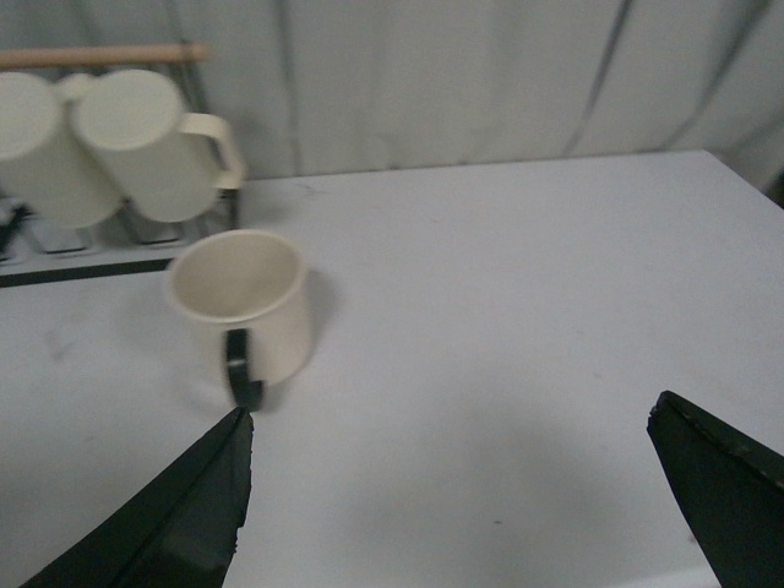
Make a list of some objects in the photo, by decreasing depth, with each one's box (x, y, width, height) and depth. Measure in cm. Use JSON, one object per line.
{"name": "dish rack", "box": [0, 42, 240, 246], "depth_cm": 46.5}
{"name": "white mug", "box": [165, 229, 147, 179], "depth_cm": 41.0}
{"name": "white mug", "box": [71, 70, 174, 152], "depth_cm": 36.6}
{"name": "white mug", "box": [0, 72, 123, 156], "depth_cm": 33.8}

